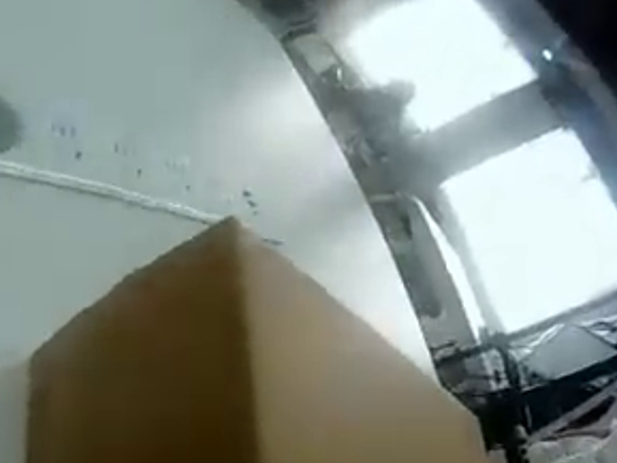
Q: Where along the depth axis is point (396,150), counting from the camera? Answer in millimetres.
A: Looks like 3742 mm.
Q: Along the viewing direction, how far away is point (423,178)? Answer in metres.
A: Roughly 3.854 m.
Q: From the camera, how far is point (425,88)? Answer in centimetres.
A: Roughly 399.9 cm from the viewpoint.
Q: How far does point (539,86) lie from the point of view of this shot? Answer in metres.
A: It's roughly 3.711 m from the lens.
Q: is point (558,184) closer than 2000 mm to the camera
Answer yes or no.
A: no
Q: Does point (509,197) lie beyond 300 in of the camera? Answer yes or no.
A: no
